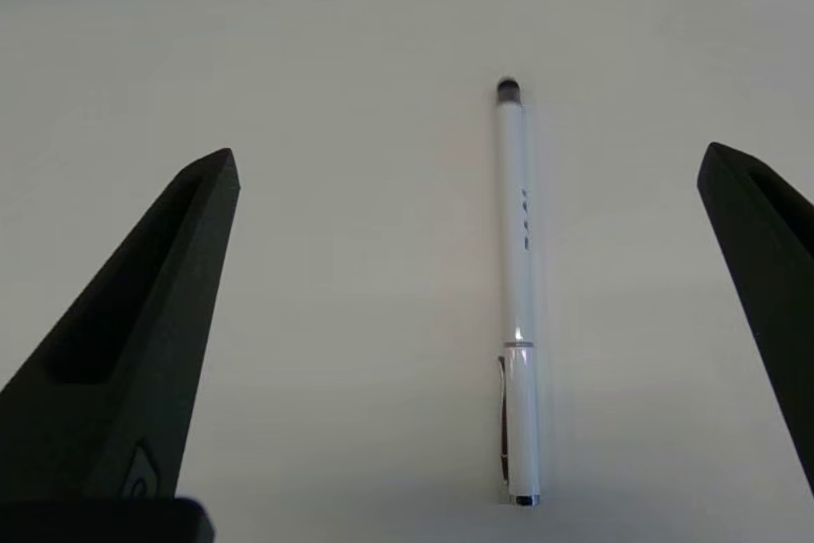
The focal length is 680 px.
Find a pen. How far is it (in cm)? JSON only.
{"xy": [518, 295], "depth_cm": 22.7}
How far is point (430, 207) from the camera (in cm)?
24.3
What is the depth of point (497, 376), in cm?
22.2
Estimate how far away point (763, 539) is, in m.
0.195
